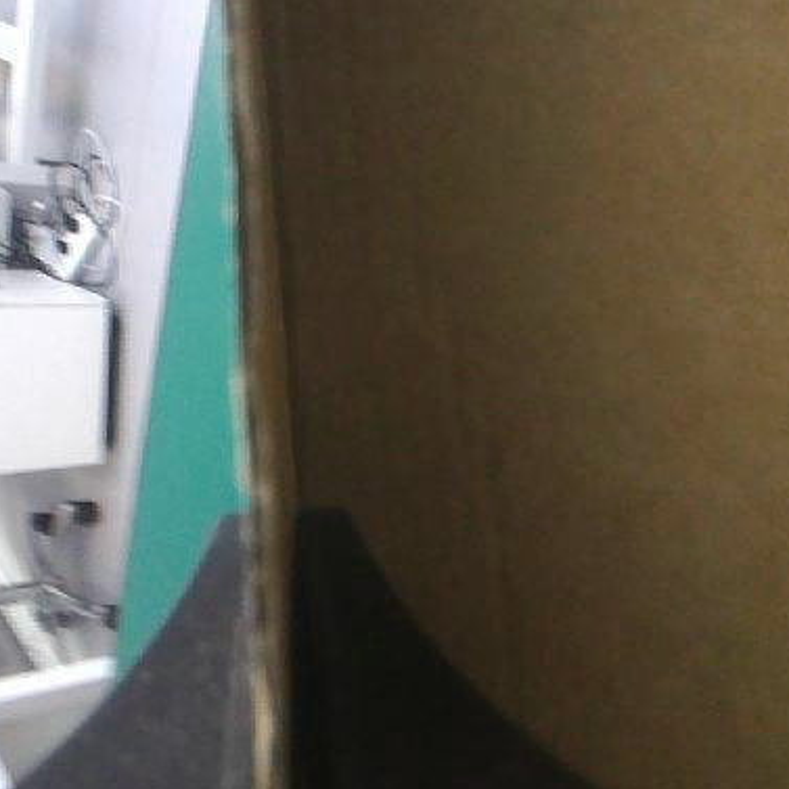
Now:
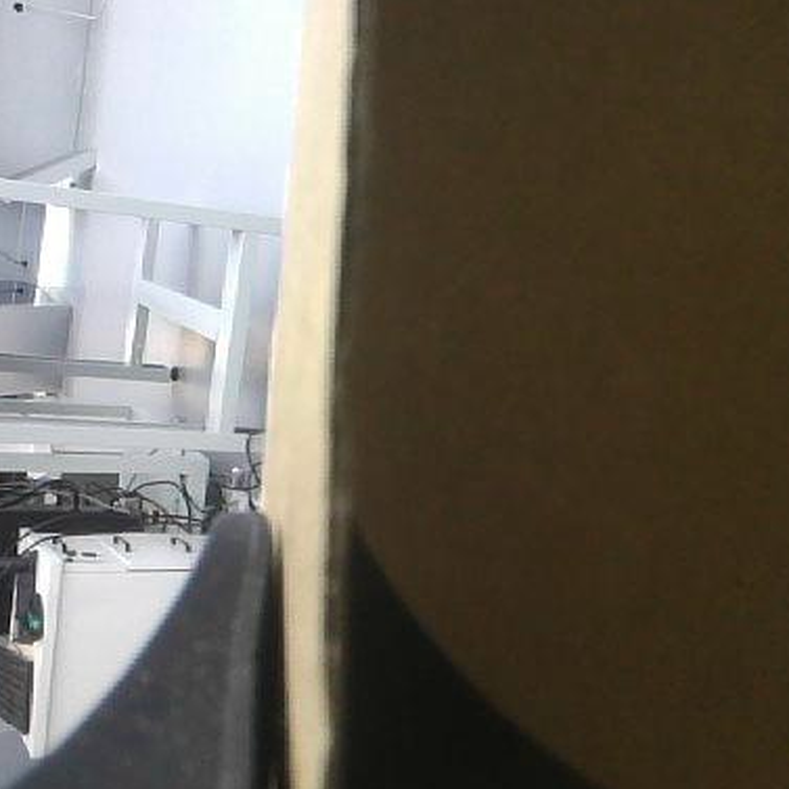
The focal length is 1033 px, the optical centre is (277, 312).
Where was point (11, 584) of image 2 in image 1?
out of view
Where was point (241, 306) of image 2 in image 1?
[39, 25]
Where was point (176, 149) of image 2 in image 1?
out of view
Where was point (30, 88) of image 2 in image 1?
out of view
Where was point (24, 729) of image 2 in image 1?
out of view
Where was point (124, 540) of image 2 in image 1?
out of view
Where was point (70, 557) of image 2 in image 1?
out of view
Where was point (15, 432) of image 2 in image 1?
out of view
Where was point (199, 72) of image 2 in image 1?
out of view
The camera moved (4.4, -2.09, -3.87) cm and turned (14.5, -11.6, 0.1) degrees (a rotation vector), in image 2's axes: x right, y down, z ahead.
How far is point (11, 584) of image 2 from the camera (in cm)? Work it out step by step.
In image 1: out of view, so can't triangulate
Estimated depth ≈ 241.1 cm
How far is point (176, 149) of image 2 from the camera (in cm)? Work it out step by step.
In image 1: out of view, so can't triangulate
Estimated depth ≈ 313.5 cm
